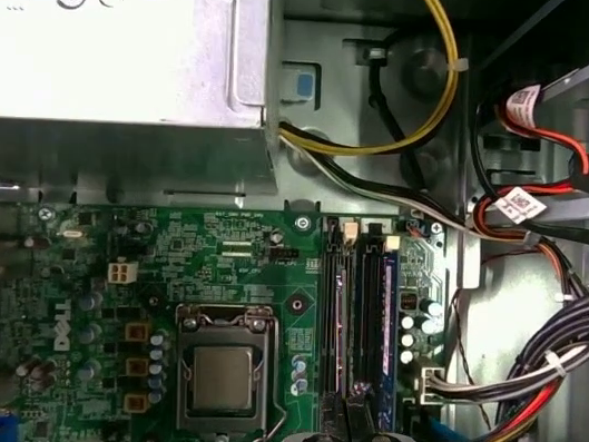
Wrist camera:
[request] Is it the point at column 107, row 135 or the point at column 391, row 297 that's farther from the camera?
[reply] point at column 391, row 297
[request] Quick one: depth of the point at column 52, row 267? (in cm) Number only.
[reply] 23.3
[request] I need to know which of the point at column 413, row 352 and the point at column 550, row 80 is farther from the camera.
[reply] point at column 413, row 352
[request] Estimate the distance from the camera to the point at column 332, row 303. (in cm) Number only.
[reply] 22.9
[request] What distance separates the point at column 129, row 281 from the camera? (in cm) Number only.
[reply] 22.6
